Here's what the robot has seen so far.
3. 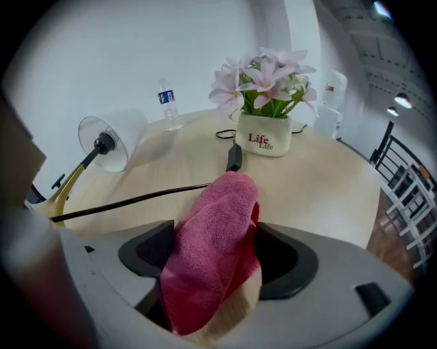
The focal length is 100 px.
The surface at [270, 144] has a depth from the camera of 19.5cm.
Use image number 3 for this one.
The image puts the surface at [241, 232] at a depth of 7.7cm.
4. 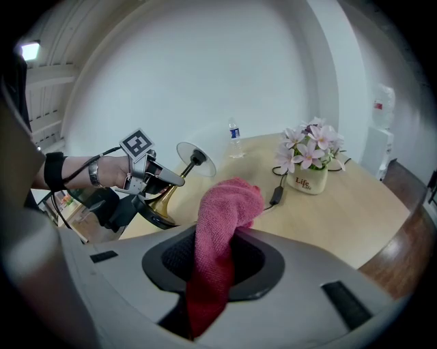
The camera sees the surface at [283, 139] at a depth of 25.9cm.
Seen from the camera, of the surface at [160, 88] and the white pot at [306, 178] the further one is the surface at [160, 88].
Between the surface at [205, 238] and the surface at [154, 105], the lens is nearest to the surface at [205, 238].
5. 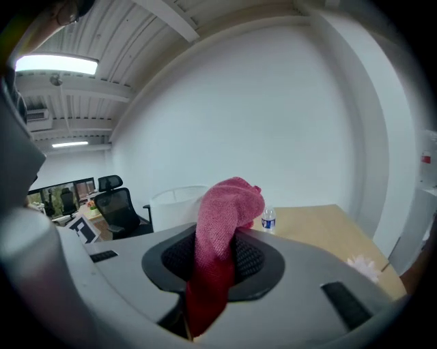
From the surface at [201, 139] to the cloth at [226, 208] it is 100.7cm.
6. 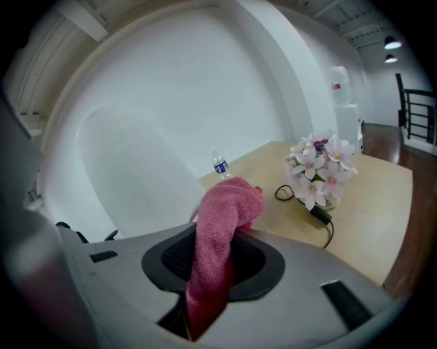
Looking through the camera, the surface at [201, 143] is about 84.9cm away.
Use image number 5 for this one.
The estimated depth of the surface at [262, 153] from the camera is 77.8cm.
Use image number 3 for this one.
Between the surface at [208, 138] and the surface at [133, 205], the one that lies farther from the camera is the surface at [208, 138].
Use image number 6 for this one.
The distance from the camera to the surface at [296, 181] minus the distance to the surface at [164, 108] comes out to -51.1cm.
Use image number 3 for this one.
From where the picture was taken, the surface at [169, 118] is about 39.2cm away.
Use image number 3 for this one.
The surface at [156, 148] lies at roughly 30.3cm from the camera.
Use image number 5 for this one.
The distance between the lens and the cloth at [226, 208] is 9.6cm.
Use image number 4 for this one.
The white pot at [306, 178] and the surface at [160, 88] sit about 126.3cm from each other.
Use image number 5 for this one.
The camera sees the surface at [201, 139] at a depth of 101.5cm.
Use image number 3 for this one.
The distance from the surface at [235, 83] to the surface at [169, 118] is 37.2cm.
